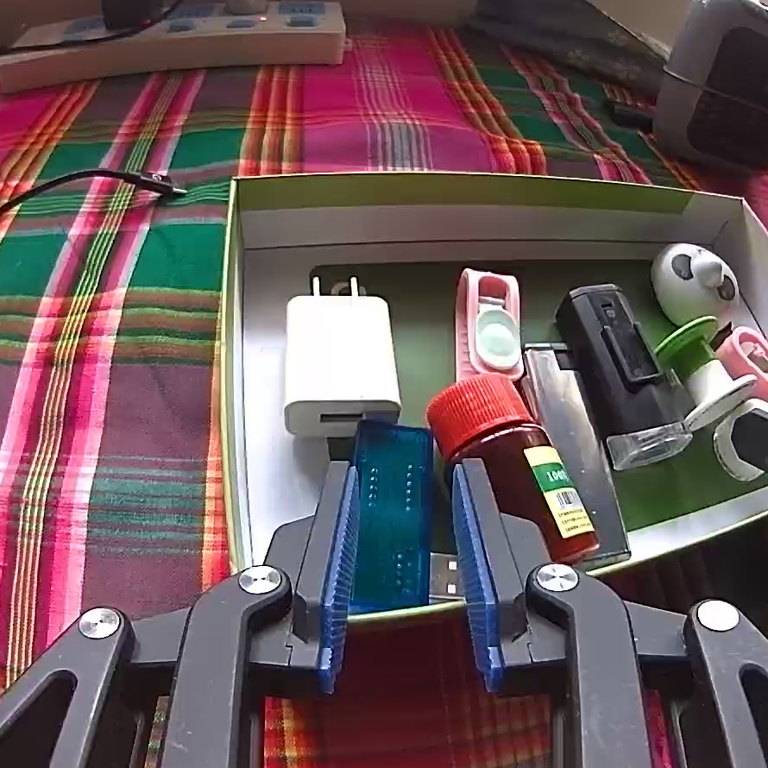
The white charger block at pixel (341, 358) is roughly 32 mm across.
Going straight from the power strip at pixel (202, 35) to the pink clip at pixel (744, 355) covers 355 mm.
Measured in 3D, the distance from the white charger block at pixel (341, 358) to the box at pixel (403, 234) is 73 mm.
